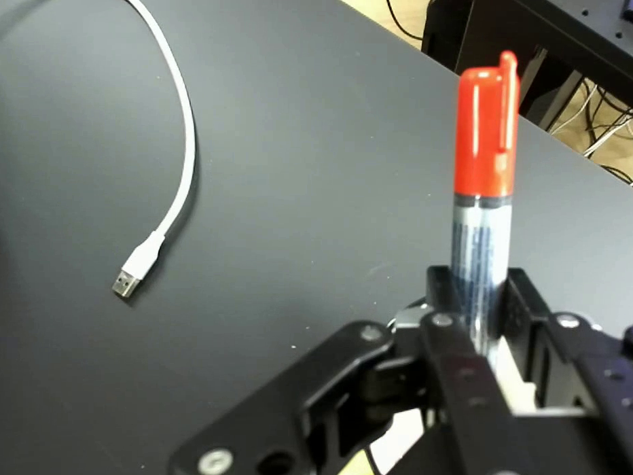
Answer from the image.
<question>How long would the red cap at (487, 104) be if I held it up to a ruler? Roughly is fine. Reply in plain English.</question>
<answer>Taking its longest dimension, the red cap at (487, 104) measures about 36 millimetres.</answer>
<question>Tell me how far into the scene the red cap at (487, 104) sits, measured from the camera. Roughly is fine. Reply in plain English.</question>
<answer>The distance from the camera to the red cap at (487, 104) is 142 millimetres.</answer>
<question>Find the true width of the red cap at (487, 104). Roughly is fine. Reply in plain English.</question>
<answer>The red cap at (487, 104) measures 17 millimetres across.</answer>
